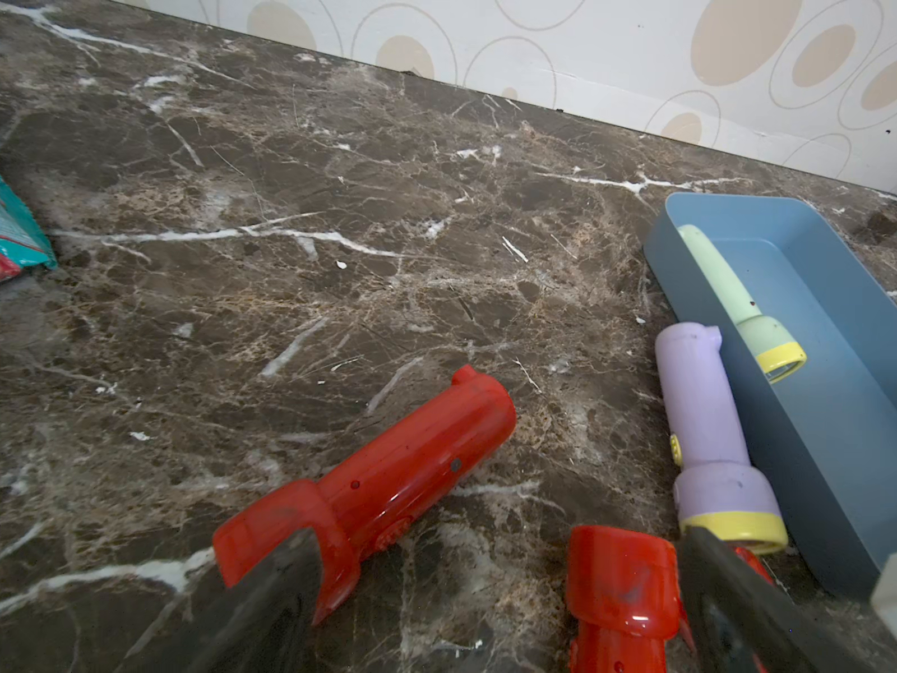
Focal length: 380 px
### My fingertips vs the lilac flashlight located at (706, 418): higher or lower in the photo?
Lower

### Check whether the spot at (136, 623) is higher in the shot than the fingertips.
No

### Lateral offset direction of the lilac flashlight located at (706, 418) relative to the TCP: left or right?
Right

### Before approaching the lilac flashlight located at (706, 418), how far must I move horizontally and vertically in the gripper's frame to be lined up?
Right: 11.4cm and down: 4.3cm

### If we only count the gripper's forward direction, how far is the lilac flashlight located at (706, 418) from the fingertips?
10.3cm

